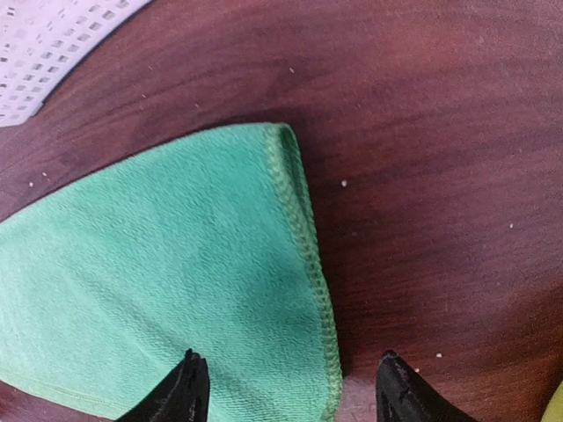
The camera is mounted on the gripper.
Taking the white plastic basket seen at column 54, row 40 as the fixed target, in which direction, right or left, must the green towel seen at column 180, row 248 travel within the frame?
left
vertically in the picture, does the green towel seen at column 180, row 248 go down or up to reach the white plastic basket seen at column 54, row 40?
up
